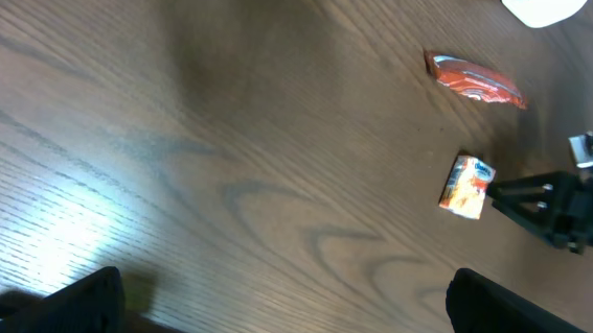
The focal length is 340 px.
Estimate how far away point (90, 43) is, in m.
0.29
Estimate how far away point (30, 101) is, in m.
0.28
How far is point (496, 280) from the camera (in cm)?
52.6
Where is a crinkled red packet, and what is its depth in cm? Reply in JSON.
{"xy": [481, 84], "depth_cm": 43.5}
